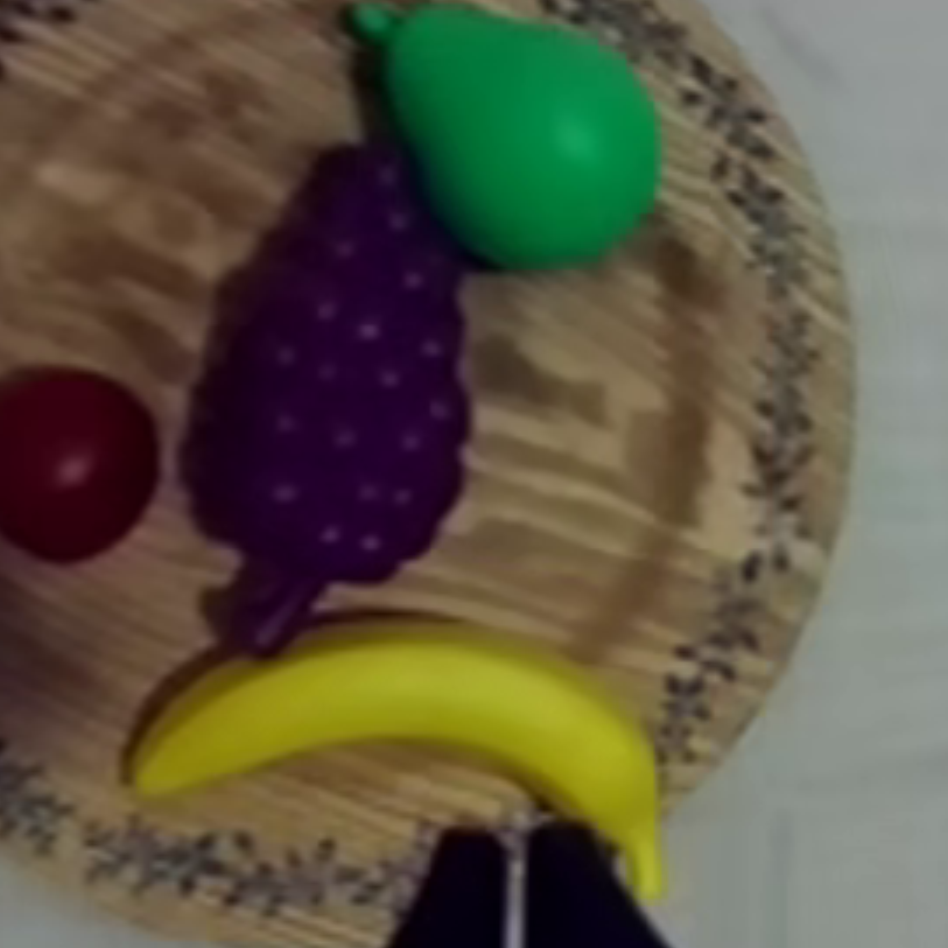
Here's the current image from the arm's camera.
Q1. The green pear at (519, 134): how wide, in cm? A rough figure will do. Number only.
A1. 6

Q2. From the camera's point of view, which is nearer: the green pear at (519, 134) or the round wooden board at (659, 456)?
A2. green pear

